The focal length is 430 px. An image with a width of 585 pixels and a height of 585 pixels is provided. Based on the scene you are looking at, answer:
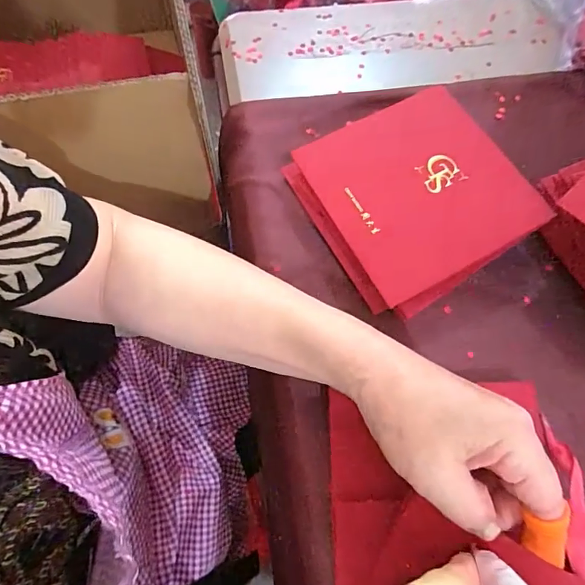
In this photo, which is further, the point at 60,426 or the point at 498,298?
the point at 498,298

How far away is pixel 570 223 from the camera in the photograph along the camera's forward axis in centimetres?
31.7

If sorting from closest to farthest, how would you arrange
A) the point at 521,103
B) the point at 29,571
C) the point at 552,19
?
the point at 29,571 → the point at 521,103 → the point at 552,19

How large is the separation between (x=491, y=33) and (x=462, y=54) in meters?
0.042

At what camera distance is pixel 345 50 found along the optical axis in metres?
0.411

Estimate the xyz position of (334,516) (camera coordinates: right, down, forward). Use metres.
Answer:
(0.025, 0.135, 0.257)

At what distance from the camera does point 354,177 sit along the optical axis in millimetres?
316

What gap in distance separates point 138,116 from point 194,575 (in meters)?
0.409

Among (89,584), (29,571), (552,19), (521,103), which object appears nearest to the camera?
(29,571)

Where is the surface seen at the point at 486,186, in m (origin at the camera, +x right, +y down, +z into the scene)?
(0.142, -0.078, 0.313)

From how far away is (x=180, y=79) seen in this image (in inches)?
12.66

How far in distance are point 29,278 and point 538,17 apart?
1.705ft

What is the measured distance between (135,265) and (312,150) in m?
0.154

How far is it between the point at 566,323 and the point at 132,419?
0.385m

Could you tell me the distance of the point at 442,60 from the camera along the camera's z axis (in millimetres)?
413

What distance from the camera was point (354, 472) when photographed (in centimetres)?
26.3

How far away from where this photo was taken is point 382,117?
0.330 metres

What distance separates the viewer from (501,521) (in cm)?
22.3

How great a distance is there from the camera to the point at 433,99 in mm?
343

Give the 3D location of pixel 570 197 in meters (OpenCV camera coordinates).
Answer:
(0.187, -0.064, 0.287)

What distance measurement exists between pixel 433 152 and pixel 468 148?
0.031 metres

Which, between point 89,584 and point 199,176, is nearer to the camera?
point 89,584

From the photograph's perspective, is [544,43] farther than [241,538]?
No
